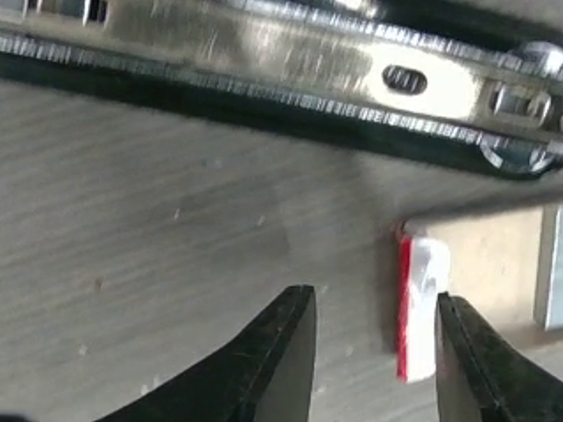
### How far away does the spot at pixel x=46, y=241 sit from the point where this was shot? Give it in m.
0.145 meters

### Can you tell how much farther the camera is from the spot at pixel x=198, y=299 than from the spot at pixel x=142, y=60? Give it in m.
0.043 meters

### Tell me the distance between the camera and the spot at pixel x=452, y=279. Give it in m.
0.168 meters

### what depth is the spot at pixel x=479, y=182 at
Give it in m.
0.164 meters

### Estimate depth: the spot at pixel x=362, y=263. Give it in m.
0.164 meters

